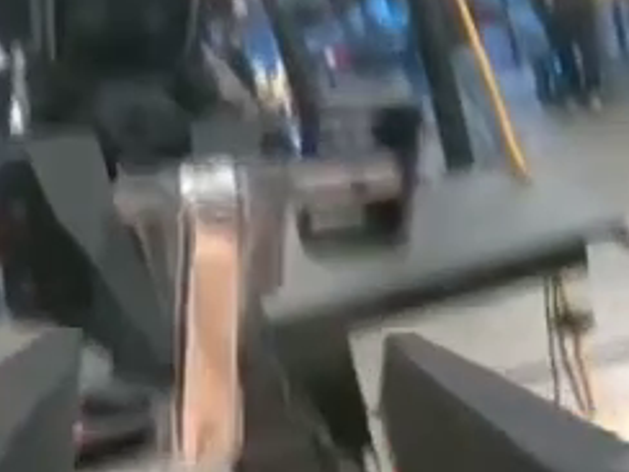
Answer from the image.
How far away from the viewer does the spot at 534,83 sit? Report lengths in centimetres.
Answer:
575.0 centimetres
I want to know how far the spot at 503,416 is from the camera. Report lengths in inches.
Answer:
3.3 inches
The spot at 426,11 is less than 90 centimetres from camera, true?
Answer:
No
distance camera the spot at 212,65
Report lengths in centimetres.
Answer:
28.2 centimetres
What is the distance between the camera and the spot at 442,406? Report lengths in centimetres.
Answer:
9.2 centimetres
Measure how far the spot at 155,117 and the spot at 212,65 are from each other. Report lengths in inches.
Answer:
1.5 inches
